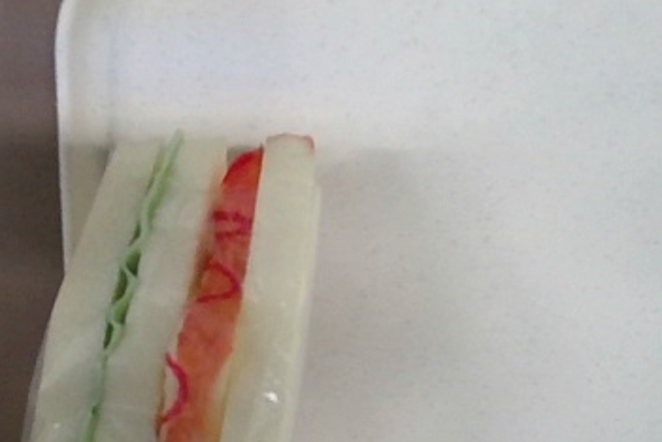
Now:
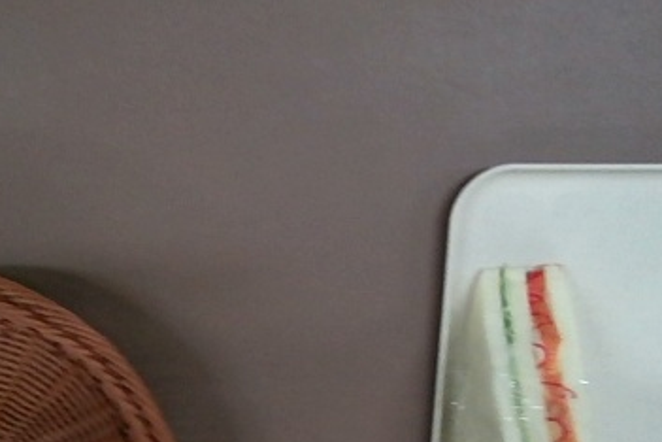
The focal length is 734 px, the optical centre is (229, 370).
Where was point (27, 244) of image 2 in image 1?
out of view
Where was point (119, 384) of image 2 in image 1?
out of view
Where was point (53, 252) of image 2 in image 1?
out of view
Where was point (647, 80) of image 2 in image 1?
out of view
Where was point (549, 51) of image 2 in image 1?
out of view
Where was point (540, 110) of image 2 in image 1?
out of view
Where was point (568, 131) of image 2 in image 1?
out of view
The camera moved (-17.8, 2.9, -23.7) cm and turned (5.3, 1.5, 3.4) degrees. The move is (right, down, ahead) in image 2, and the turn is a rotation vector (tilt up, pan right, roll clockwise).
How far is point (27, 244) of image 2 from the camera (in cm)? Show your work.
In image 1: out of view, so can't triangulate
Depth by eye ≈ 45.7 cm
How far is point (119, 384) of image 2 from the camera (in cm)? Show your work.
In image 1: out of view, so can't triangulate
Depth by eye ≈ 41.8 cm
